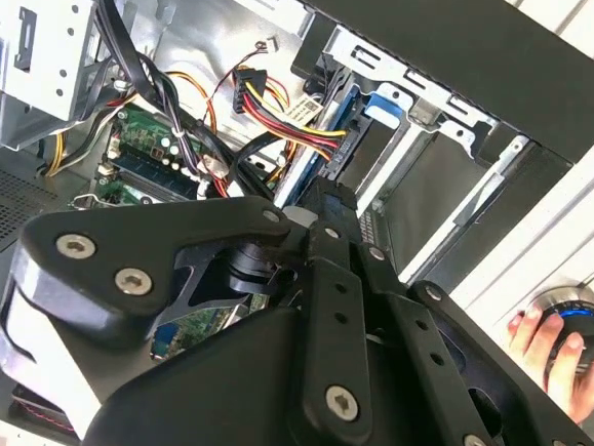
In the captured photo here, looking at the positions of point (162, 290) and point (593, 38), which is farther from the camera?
point (593, 38)

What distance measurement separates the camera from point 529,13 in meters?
0.305

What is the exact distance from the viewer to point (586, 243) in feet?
1.276

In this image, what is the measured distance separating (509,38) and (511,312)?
1.191 feet

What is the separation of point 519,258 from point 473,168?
221 mm

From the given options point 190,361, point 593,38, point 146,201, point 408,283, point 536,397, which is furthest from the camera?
point 146,201

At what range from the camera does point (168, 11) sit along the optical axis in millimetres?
268

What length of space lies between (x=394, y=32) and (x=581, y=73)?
7.6cm

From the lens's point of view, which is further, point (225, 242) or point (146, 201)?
point (146, 201)

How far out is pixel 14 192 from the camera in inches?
13.52

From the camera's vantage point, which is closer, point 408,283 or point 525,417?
point 525,417

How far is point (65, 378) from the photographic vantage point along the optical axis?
65 mm

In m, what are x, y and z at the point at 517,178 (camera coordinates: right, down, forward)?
(0.100, -0.020, 0.183)

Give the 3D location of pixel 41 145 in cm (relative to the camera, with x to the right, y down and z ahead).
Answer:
(-24.1, -7.4, 38.4)

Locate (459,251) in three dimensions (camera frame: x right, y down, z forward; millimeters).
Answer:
(82, 15, 204)

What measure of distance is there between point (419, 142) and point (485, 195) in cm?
16.8

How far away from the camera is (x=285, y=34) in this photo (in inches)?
12.69

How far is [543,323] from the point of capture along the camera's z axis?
40.5 cm

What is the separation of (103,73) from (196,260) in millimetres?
223

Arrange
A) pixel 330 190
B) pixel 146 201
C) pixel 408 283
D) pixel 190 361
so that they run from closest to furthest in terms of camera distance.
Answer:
pixel 190 361
pixel 330 190
pixel 408 283
pixel 146 201

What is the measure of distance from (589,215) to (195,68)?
380mm

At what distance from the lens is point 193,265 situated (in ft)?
0.314

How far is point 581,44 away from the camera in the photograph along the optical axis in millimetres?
312
